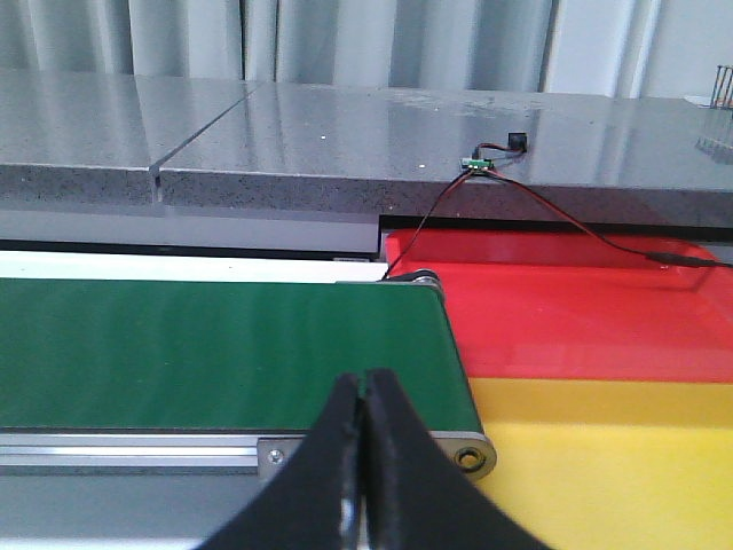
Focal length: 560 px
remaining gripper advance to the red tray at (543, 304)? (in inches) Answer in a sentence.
The approach depth from the fingertips to the red tray at (543, 304) is about 14.9 in.
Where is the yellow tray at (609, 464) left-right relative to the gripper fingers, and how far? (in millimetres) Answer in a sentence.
Centering the tool tip on the yellow tray at (609, 464) calls for a sideways translation of 146 mm to the right.
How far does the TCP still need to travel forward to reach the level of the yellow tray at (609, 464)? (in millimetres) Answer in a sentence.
Along the tool axis, the yellow tray at (609, 464) sits beyond the tool tip by 185 mm.
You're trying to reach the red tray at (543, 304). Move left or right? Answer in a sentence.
To center on the red tray at (543, 304), the arm must translate right.
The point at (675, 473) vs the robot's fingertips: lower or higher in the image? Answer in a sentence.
The point at (675, 473) is lower in the image.
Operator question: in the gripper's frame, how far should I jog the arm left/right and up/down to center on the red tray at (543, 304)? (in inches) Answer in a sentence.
Aligning the claw with the red tray at (543, 304) in the gripper's own frame takes 6.3 in to the right and 5.9 in down.
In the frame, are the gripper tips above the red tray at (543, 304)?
No.
